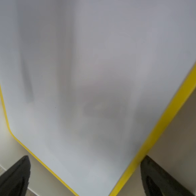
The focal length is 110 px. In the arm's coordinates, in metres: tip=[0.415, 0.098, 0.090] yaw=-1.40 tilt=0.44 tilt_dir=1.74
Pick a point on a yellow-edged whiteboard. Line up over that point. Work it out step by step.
Yellow-edged whiteboard: at (83, 69)
Where the gripper would land: (96, 143)
Gap right in the image ≈ -0.014 m
Gap up in the image ≈ 0.067 m
Image right, in the arm's axes = (cos(yaw), sin(yaw)) = (cos(-1.40), sin(-1.40)) = (0.170, -0.985)
Image up, in the arm's axes = (-sin(yaw), cos(yaw)) = (0.985, 0.170)
Move = gap right * image right + gap up * image up = -0.014 * (0.170, -0.985) + 0.067 * (0.985, 0.170) = (0.064, 0.025) m
Target = tip + move = (0.415, 0.098) + (0.064, 0.025) = (0.479, 0.123) m
Distance to move = sqrt(0.064^2 + 0.025^2) = 0.069 m
Lined up already (within 0.02 m)? 0.069 >= 0.02, so no
